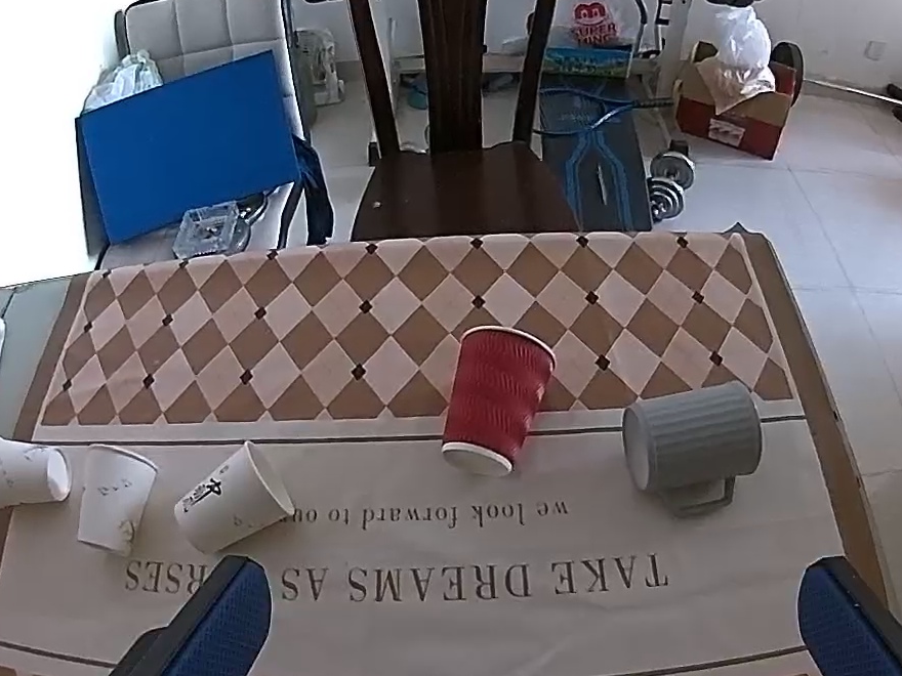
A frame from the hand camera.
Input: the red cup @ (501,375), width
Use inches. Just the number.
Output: 3.0
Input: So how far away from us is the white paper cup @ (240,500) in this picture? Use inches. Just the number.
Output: 18.7
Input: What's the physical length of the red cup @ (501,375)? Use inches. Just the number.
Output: 5.0
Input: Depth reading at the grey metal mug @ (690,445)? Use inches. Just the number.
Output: 20.0
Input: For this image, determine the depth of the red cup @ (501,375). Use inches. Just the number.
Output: 21.3
